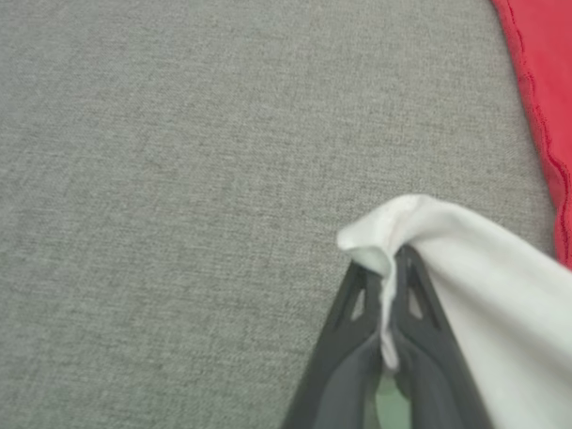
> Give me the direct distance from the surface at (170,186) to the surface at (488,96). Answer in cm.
13.4 centimetres
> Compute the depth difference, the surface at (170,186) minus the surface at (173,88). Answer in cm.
-3.4 centimetres
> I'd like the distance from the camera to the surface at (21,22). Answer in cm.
24.3 centimetres
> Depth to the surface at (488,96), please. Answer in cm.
18.8 centimetres
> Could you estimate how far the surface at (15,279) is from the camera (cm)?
14.9 centimetres
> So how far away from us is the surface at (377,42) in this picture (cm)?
21.6 centimetres
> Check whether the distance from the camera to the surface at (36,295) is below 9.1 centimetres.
no
